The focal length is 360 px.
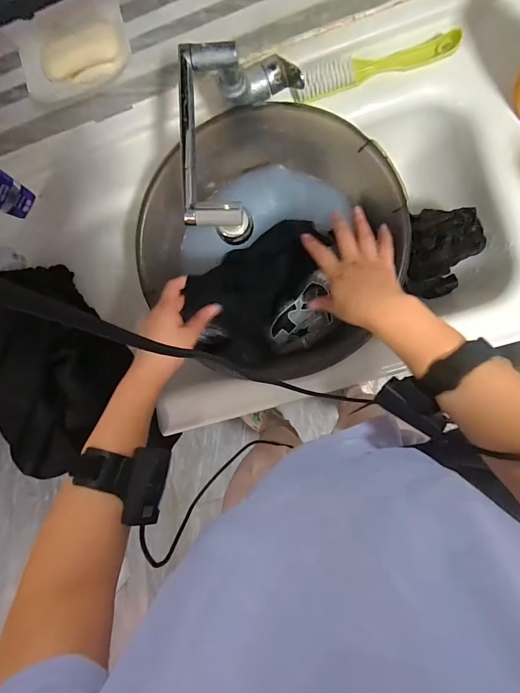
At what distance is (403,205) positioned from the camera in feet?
1.544

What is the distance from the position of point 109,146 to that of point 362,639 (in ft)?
2.248

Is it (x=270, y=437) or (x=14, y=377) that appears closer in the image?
(x=14, y=377)

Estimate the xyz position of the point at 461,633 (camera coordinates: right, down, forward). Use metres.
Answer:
(0.098, 0.140, 0.176)

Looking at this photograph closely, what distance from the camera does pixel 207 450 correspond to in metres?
1.405

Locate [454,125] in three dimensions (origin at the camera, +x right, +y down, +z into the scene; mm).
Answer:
(292, -332, 544)

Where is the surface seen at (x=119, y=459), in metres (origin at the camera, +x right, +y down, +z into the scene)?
(-0.138, 0.111, 0.353)

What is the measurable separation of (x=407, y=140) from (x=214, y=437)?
3.764 feet

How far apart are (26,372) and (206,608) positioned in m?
0.461

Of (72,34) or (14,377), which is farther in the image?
(14,377)

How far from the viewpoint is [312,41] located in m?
0.528

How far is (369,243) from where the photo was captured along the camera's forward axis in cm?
44.4

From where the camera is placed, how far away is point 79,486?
335 millimetres

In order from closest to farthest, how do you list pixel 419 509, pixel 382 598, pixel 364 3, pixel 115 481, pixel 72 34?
pixel 382 598, pixel 419 509, pixel 115 481, pixel 72 34, pixel 364 3

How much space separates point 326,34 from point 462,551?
0.652m

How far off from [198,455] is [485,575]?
1305 mm

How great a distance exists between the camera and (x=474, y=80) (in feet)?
1.665

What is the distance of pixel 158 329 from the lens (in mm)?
405

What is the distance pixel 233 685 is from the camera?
0.182 metres

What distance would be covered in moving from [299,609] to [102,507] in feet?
0.672

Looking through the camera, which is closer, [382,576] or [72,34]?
[382,576]

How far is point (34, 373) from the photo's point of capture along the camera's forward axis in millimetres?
538

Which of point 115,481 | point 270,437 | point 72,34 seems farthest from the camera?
point 270,437
